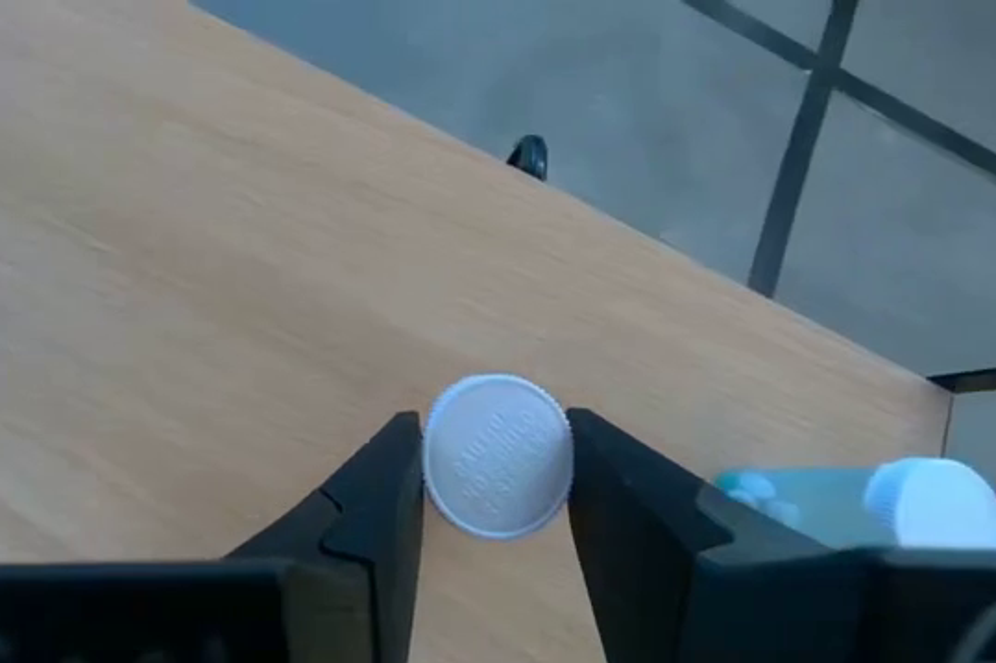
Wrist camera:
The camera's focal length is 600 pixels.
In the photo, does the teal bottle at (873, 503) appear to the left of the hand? no
